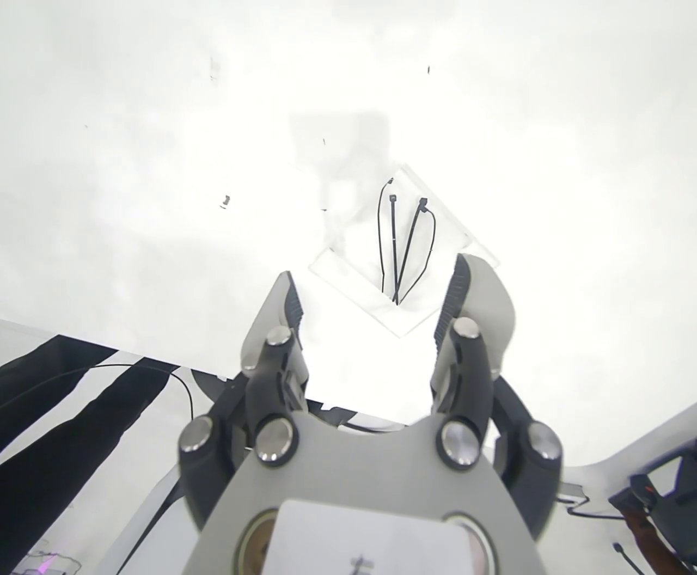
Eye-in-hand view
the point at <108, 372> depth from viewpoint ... 113 cm.
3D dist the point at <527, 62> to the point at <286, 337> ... 20 cm.
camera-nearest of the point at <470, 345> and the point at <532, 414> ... The point at <470, 345>.
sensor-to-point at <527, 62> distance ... 14 cm.
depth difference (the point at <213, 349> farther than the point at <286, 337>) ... 18 cm.
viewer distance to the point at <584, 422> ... 29 cm.
